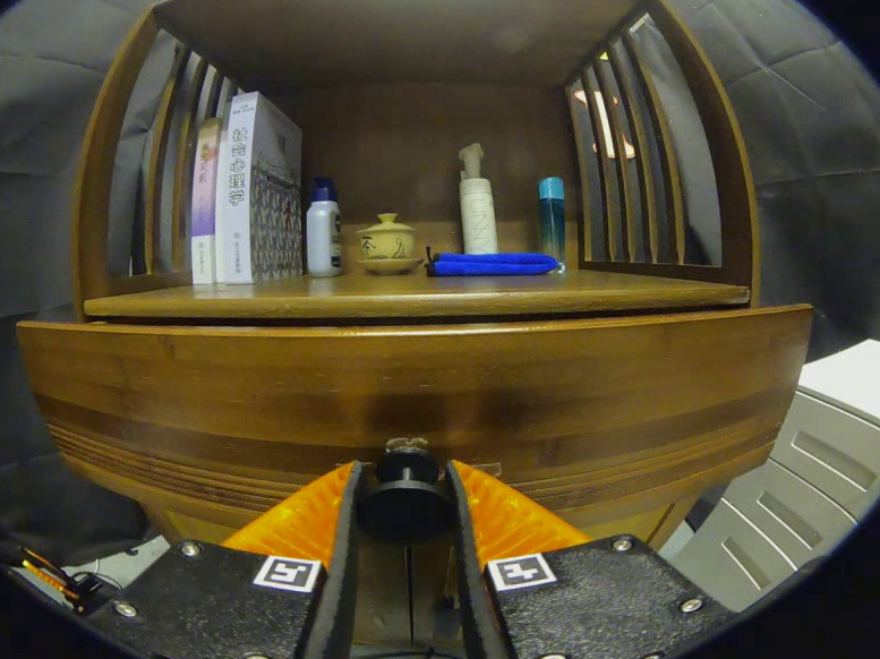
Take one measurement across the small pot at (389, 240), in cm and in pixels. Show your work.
True size ≈ 8.1 cm
Edges: (358, 237), (415, 235)
Apparent size = sqrt((415 - 358)^2 + (237 - 235)^2) = 57 px
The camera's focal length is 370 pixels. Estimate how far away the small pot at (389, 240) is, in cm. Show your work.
Distance from the camera = focal length * true size / apparent size = 370 * 8.1 / 57 = 52.6 cm
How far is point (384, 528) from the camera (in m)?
0.117
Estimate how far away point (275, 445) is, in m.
0.165
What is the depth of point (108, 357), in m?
0.166
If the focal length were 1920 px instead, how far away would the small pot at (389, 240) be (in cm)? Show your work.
Distance from the camera = focal length * true size / apparent size = 1920 * 8.1 / 57 = 272.8 cm
